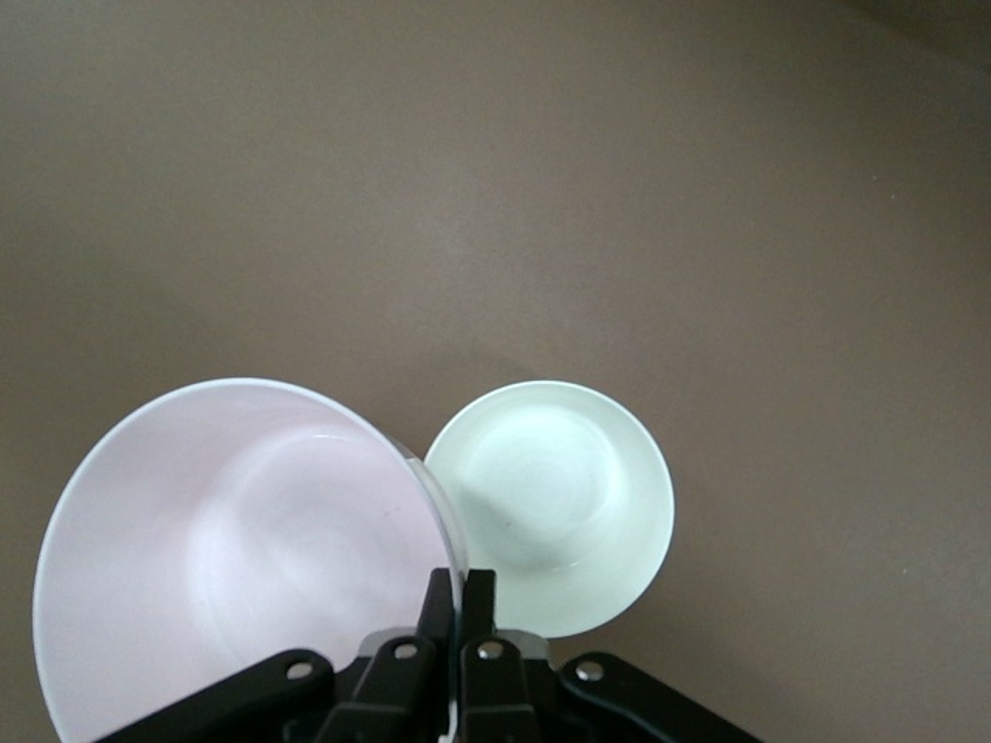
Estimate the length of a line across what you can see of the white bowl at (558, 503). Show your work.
Real size ≈ 11.5 cm
Edge pixels: (511, 386), (614, 617)
Size in pixels = √((614 - 511)² + (617 - 386)²) = 253 px
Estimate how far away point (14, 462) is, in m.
0.321
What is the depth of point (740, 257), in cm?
31.8
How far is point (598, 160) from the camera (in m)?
0.319
